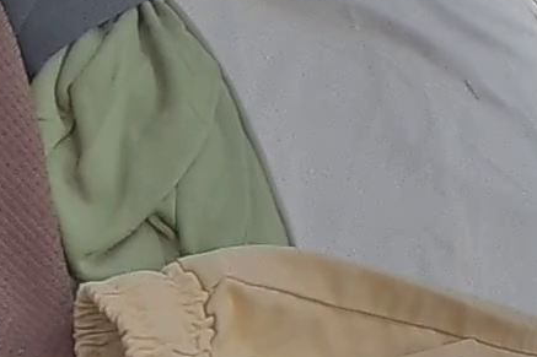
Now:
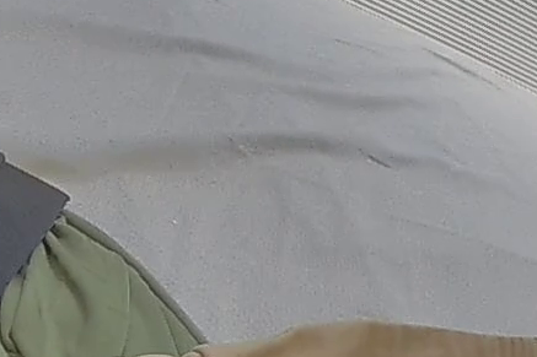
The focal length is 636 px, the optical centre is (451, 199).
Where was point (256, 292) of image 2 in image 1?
[331, 166]
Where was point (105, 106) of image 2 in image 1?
out of view
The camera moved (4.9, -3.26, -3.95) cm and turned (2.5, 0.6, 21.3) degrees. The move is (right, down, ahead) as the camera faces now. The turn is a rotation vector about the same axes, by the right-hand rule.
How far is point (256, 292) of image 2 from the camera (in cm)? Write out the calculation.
Same point in image 1: (331, 166)
Lens distortion: too large to triangulate
Estimated depth ~ 34.9 cm
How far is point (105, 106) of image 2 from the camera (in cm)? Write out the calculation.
Same point in image 1: out of view, so can't triangulate
Estimated depth ~ 40.6 cm
